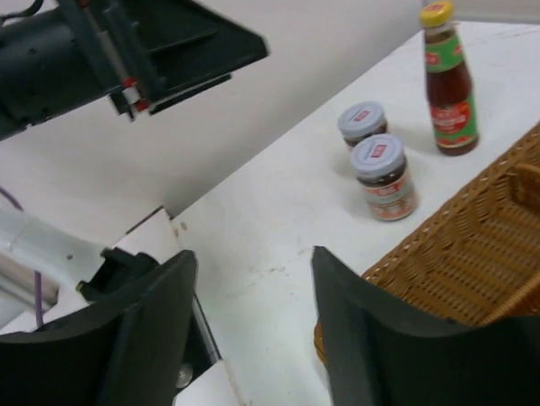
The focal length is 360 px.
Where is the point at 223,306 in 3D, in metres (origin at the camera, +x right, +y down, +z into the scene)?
(-0.064, 0.144, 0.491)

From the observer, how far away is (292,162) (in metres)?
0.646

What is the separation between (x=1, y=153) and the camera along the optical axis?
578 mm

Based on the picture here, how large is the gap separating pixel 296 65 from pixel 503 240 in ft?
1.745

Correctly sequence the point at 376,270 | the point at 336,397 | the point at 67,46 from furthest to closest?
the point at 376,270
the point at 67,46
the point at 336,397

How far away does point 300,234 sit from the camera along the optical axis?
0.516m

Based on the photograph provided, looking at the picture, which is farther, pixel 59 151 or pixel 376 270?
pixel 59 151

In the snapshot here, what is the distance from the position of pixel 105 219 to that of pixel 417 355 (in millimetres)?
751

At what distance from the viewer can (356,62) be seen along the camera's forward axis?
0.803 m

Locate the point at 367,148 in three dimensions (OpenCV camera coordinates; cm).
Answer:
(11.5, -6.5, 42.4)

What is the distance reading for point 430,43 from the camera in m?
0.391

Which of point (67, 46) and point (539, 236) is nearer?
point (67, 46)

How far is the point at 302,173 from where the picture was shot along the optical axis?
61.0cm

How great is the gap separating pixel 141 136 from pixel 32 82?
0.482 metres

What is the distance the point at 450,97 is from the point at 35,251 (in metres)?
0.508

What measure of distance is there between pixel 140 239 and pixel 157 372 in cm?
64.9

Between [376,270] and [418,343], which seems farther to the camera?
[376,270]

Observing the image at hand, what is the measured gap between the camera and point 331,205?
0.527 meters

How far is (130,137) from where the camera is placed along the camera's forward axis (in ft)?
2.169

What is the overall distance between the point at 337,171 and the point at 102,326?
20.71 inches

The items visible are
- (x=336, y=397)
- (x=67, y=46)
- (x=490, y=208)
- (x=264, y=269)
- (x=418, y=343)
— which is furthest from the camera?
(x=264, y=269)

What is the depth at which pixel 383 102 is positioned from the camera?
25.08 inches

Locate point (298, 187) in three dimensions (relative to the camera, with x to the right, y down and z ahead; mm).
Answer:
(48, -26, 591)
